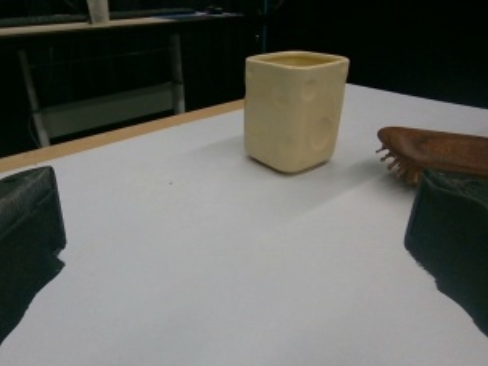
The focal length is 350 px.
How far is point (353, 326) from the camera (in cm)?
20.3
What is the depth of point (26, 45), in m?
1.028
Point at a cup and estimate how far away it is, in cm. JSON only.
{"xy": [296, 79], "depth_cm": 31.4}
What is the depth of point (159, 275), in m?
0.244
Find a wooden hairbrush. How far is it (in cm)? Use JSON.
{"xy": [487, 158], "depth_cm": 31.1}
